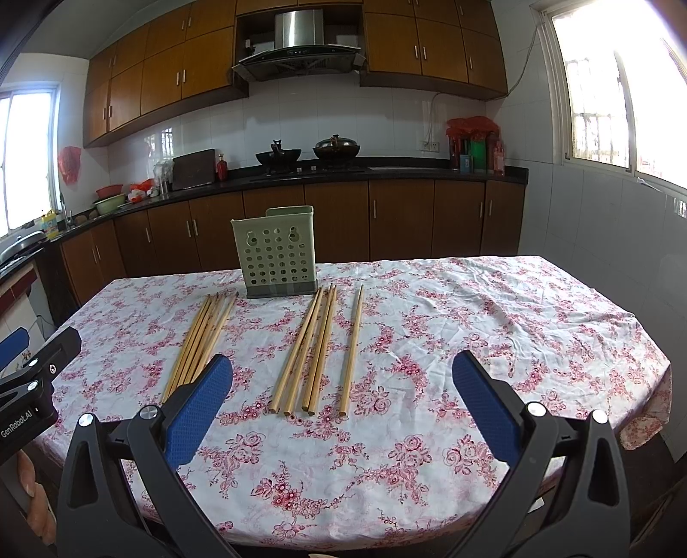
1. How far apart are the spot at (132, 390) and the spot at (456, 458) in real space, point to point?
about 36.9 cm
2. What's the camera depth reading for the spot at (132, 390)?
about 23.2 cm
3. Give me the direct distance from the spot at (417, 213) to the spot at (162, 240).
about 171.3 cm
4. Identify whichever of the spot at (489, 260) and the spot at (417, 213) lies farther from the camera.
the spot at (417, 213)
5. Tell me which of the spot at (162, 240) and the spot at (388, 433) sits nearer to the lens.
the spot at (388, 433)
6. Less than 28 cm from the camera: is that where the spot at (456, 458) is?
yes
